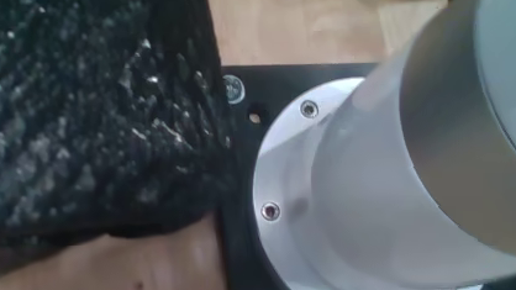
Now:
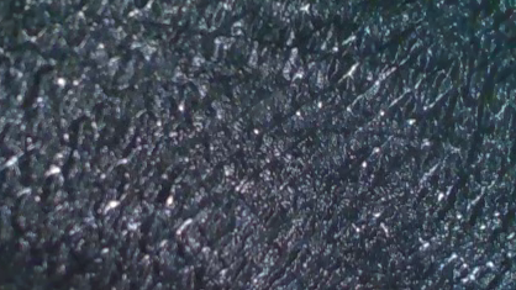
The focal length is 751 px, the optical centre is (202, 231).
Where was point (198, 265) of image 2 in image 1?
out of view
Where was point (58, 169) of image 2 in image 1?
out of view
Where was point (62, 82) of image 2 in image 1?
out of view
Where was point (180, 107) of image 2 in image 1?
out of view
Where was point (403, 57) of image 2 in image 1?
out of view
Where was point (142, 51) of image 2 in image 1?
out of view
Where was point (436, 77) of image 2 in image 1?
out of view
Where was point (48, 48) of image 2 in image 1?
out of view
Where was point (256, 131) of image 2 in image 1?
out of view
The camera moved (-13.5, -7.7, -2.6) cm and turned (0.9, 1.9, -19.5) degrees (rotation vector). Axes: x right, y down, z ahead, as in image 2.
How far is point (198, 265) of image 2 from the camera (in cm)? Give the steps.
Same point in image 1: out of view, so can't triangulate
Estimated depth ≈ 22.4 cm
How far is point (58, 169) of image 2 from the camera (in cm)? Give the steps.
Same point in image 1: out of view, so can't triangulate
Estimated depth ≈ 21.3 cm
